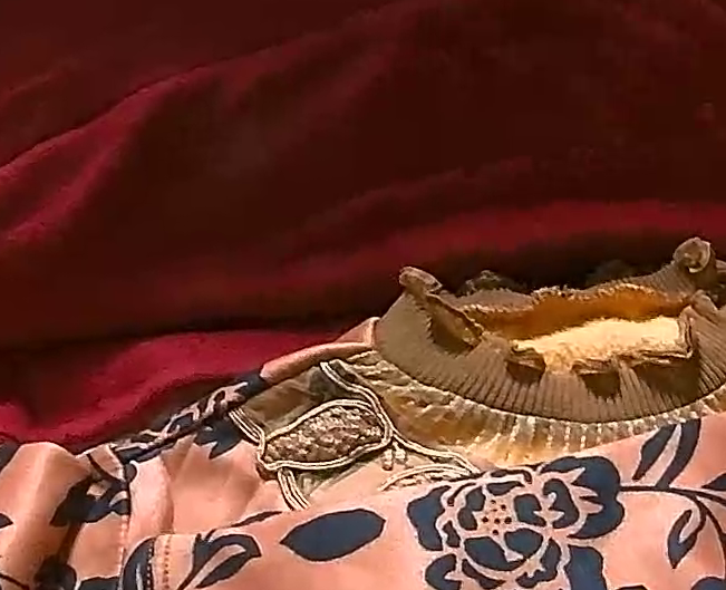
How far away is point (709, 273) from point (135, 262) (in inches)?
11.03

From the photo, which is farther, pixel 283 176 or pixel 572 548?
pixel 283 176

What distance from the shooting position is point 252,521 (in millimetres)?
254

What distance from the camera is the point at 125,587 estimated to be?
0.220 metres

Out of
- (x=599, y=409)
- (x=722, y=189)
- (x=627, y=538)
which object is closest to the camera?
(x=627, y=538)

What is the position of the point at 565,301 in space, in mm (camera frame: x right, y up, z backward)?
(86, -1, -280)

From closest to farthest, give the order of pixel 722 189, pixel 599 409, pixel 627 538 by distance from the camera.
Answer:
pixel 627 538 → pixel 599 409 → pixel 722 189

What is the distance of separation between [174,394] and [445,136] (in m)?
0.180

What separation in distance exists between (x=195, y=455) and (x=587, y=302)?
179 mm

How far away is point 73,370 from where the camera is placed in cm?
34.6

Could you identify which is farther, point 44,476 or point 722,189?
point 722,189

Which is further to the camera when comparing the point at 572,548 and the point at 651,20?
the point at 651,20

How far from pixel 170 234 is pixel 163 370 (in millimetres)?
72

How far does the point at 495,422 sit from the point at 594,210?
0.403 ft

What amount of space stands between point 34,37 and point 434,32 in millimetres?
242

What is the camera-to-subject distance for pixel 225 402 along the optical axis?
28.7 centimetres

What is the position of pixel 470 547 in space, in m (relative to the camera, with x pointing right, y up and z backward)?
(0.036, -0.081, -0.211)

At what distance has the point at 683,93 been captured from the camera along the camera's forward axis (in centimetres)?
31.4

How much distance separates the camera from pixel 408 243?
1.067 feet

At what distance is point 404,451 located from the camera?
0.263 metres

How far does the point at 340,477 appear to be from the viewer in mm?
262

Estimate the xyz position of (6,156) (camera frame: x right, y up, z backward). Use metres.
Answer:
(-0.210, 0.090, -0.366)

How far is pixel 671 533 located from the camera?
197 mm
